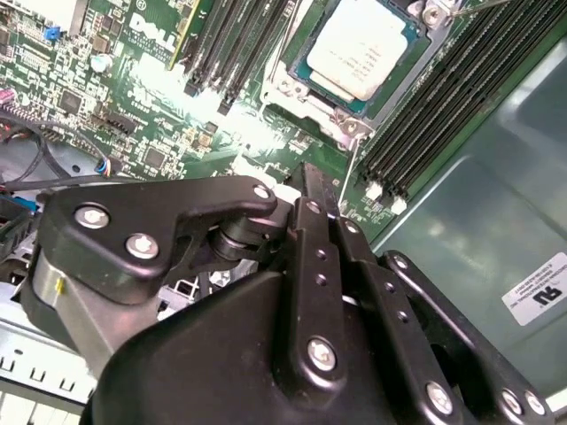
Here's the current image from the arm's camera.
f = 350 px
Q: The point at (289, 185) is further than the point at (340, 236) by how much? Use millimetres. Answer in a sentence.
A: The point at (289, 185) sits deeper in the scene than the point at (340, 236), by 40 millimetres.
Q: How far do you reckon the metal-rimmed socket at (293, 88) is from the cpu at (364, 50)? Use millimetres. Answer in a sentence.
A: The vector from the metal-rimmed socket at (293, 88) to the cpu at (364, 50) has a length of 43 millimetres.
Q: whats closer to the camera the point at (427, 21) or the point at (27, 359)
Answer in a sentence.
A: Between the point at (427, 21) and the point at (27, 359), the one that comes first in depth is the point at (427, 21).
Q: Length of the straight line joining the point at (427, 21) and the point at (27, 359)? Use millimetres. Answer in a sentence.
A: Measured point to point, the point at (427, 21) and the point at (27, 359) are 306 millimetres apart.
